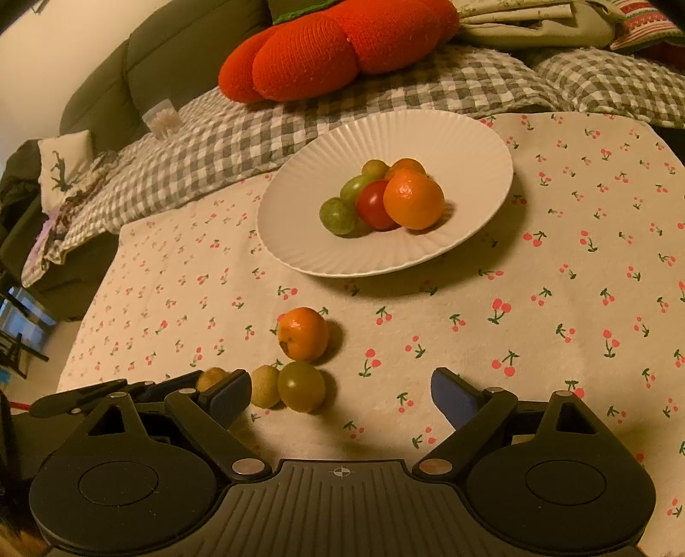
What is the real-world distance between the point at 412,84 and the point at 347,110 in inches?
3.39

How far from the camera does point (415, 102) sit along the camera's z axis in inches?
12.16

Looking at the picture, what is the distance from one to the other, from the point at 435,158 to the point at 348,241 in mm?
117

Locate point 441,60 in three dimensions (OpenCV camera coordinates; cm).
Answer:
(13.0, -31.4, 32.6)

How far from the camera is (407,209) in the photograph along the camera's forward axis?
20.1 centimetres

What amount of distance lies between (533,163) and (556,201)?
5.7cm

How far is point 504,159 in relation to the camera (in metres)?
0.200

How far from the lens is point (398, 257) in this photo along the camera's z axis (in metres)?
0.196

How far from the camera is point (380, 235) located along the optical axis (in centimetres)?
24.2

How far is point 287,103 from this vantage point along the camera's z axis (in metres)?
0.369

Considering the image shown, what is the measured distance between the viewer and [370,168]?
27.0 centimetres

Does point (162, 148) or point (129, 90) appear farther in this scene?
point (129, 90)

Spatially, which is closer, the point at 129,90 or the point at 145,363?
the point at 145,363

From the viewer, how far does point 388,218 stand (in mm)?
234

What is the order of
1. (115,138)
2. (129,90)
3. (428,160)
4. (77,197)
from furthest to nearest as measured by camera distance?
(115,138)
(129,90)
(77,197)
(428,160)

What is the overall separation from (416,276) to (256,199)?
22.6 cm

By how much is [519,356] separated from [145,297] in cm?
38.8

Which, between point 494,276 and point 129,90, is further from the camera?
point 129,90

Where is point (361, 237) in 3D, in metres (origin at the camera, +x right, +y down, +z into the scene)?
(0.014, -0.046, 0.246)

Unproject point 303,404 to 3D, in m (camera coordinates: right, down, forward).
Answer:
(-0.024, 0.064, 0.183)

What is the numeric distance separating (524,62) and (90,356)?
2.633 ft

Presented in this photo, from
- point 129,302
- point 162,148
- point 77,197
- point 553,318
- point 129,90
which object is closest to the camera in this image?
point 553,318

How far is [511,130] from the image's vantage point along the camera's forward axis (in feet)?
0.847
